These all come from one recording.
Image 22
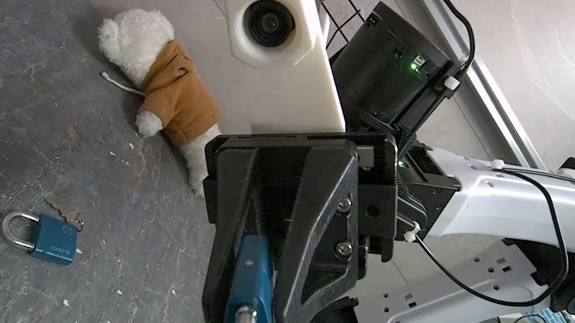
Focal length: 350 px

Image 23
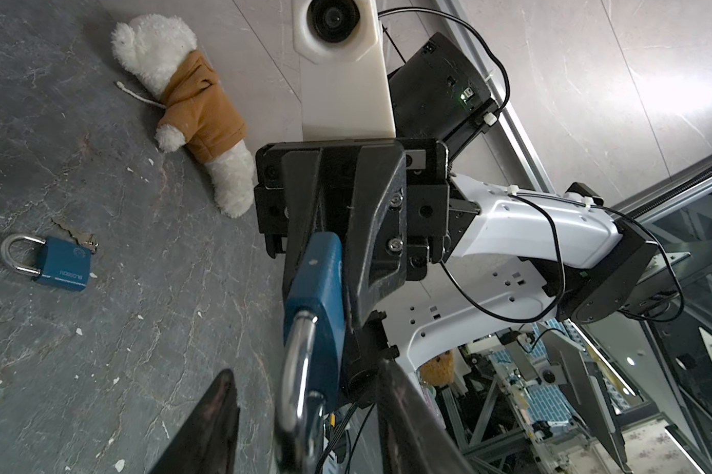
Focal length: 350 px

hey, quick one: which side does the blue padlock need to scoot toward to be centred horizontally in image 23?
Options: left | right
right
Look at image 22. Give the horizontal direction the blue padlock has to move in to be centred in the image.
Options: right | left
right
